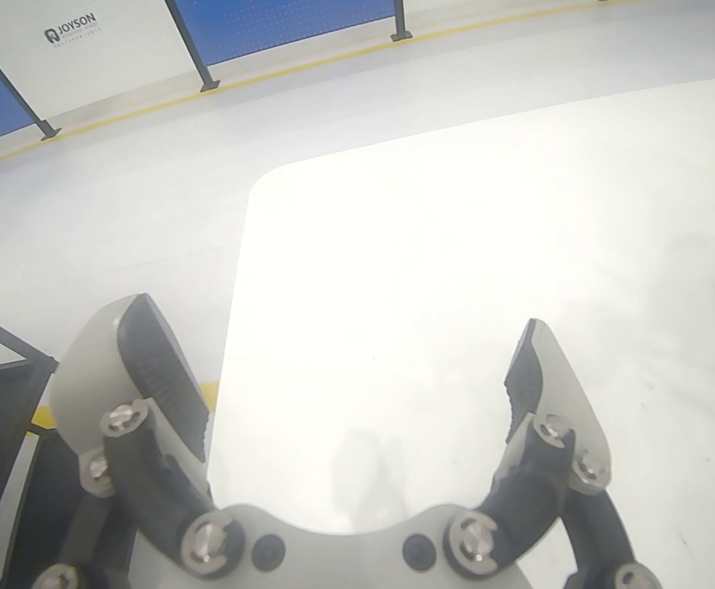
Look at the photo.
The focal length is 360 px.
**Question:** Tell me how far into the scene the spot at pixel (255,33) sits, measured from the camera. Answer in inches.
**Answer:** 94.9 inches

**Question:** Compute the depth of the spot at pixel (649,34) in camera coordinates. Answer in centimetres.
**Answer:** 196.8 centimetres

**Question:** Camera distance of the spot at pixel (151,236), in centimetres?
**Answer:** 159.7 centimetres

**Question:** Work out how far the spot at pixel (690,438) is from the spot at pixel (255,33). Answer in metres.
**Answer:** 3.033 metres

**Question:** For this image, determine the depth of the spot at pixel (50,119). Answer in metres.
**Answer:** 2.635 metres

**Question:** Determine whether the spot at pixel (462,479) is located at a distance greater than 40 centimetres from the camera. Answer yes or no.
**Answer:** No

